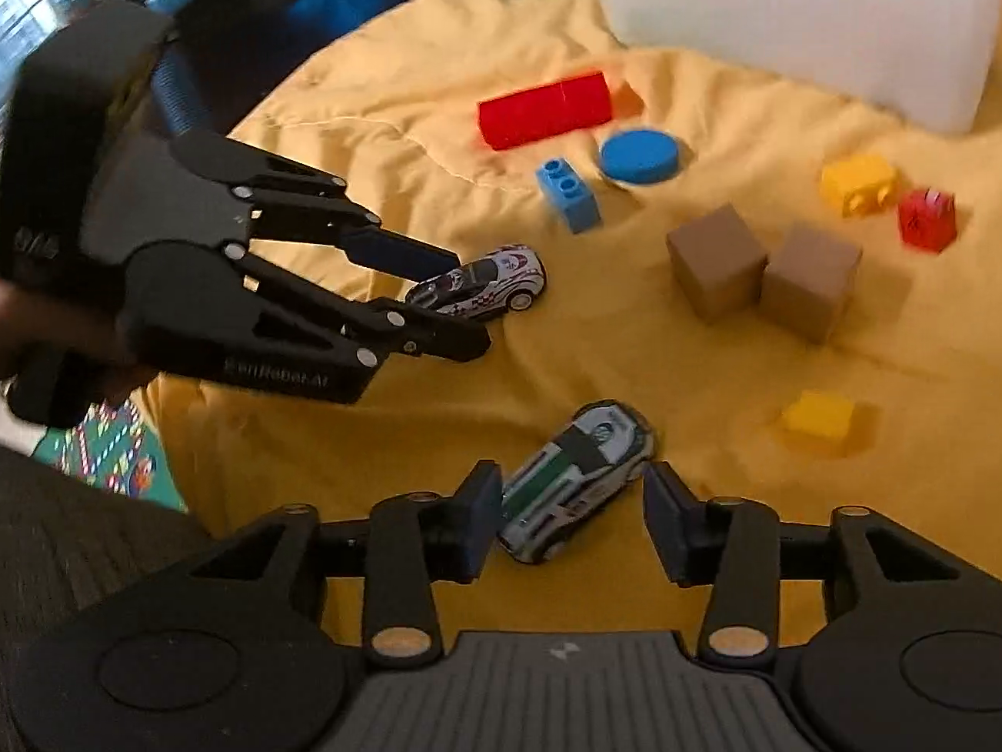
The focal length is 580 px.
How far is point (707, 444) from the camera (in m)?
0.186
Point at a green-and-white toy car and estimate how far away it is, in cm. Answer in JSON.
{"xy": [577, 478], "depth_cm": 17.1}
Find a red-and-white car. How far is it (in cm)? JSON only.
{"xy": [488, 282], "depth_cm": 23.0}
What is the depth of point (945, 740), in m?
0.034
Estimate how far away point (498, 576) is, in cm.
17.6
